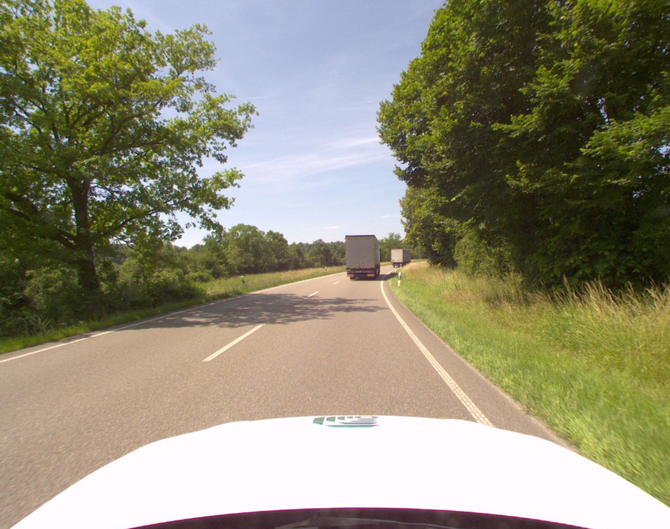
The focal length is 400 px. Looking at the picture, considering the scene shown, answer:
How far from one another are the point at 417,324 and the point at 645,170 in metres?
5.77

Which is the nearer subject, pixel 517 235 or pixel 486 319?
pixel 486 319

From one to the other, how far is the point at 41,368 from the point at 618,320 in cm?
927

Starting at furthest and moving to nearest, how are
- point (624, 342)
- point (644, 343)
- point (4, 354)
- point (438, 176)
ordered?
point (438, 176)
point (4, 354)
point (624, 342)
point (644, 343)

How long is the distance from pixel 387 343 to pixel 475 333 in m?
1.89

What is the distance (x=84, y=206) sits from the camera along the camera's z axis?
51.5 feet

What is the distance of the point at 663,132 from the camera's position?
635 cm

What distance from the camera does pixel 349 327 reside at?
31.4 ft

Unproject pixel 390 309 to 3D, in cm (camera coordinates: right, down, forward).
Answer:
(186, 149, 1347)

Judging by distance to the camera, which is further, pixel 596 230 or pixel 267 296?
pixel 267 296

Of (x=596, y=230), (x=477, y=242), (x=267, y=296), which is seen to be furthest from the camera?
(x=477, y=242)

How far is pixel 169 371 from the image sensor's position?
5.92 m

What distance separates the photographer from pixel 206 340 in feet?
27.3

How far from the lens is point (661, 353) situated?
5.32 metres

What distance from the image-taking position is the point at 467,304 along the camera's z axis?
544 inches

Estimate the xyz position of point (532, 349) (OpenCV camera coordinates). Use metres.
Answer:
(3.19, 1.36, 6.45)

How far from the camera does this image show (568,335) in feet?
23.5

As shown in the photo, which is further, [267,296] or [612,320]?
[267,296]

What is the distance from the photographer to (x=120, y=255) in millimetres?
15993

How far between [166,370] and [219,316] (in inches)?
251

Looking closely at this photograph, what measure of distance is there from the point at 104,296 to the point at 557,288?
1565cm

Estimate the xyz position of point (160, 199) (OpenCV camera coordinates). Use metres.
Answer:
(-8.10, -2.99, 18.82)

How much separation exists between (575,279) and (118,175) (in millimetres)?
14456
